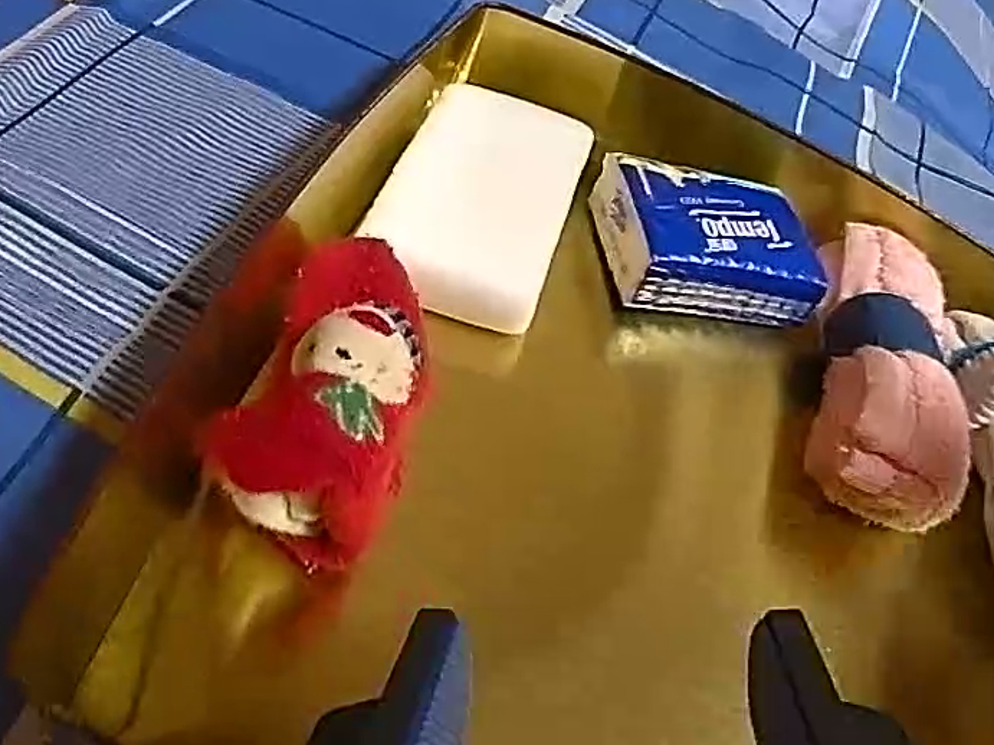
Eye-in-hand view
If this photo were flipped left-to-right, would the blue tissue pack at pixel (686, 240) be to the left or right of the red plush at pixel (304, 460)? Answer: Left
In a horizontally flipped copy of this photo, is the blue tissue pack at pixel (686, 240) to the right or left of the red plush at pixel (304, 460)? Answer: Left
